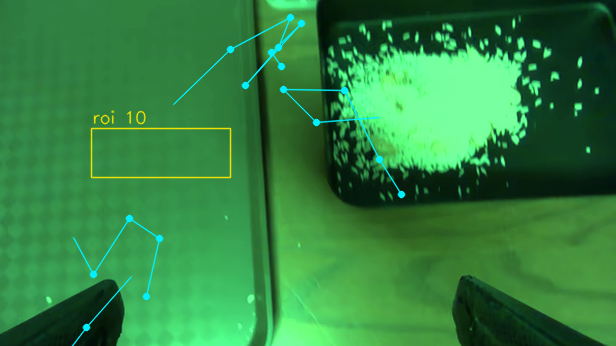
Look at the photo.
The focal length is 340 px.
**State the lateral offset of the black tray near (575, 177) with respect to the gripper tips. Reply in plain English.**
Something like 230 millimeters right.

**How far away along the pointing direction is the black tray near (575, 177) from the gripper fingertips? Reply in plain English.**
170 millimeters from the fingertips.

